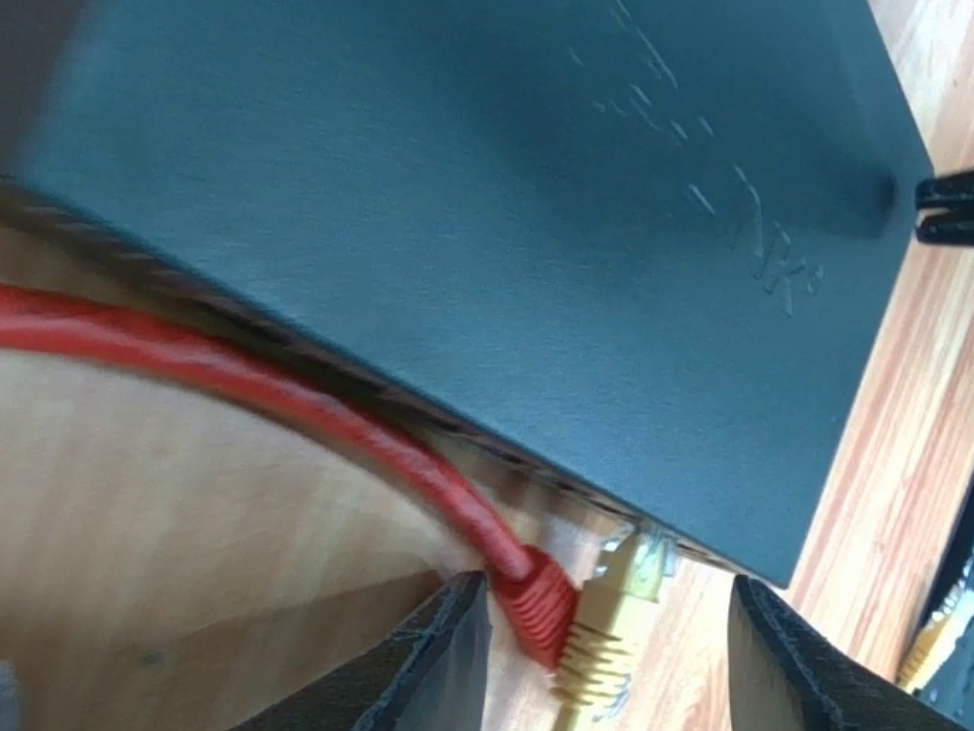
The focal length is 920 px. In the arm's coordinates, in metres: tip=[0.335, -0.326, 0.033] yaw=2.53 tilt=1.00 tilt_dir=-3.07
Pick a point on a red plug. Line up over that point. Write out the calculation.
Red plug: pixel (540, 601)
Spot straight below the gripper: (540, 579)
Gap right in the picture ≈ -0.001 m
Gap up in the picture ≈ -0.004 m
Picture right, in the arm's axes = (cos(yaw), sin(yaw)) = (cos(2.53), sin(2.53)) = (-0.819, 0.574)
Picture up, in the arm's axes = (-sin(yaw), cos(yaw)) = (-0.574, -0.819)
Move = gap right × picture right + gap up × picture up = -0.001 × (-0.819, 0.574) + (-0.004) × (-0.574, -0.819) = (0.003, 0.003) m
Target = tip + move = (0.335, -0.326) + (0.003, 0.003) = (0.338, -0.323) m
Distance to move = √(0.003² + 0.003²) = 0.004 m
Lined up to begin with (within 0.02 m)? 0.004 < 0.02, so yes
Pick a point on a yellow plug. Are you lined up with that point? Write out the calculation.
Yellow plug: pixel (609, 623)
Spot straight below the gripper: (540, 579)
Gap right in the picture ≈ 0.009 m
Gap up in the picture ≈ -0.009 m
Picture right, in the arm's axes = (cos(yaw), sin(yaw)) = (cos(2.53), sin(2.53)) = (-0.819, 0.574)
Picture up, in the arm's axes = (-sin(yaw), cos(yaw)) = (-0.574, -0.819)
Move = gap right × picture right + gap up × picture up = 0.009 × (-0.819, 0.574) + (-0.009) × (-0.574, -0.819) = (-0.002, 0.013) m
Target = tip + move = (0.335, -0.326) + (-0.002, 0.013) = (0.333, -0.313) m
Distance to move = √((-0.002)² + 0.013²) = 0.013 m
Lined up (within 0.02 m)? 0.013 < 0.02, so yes
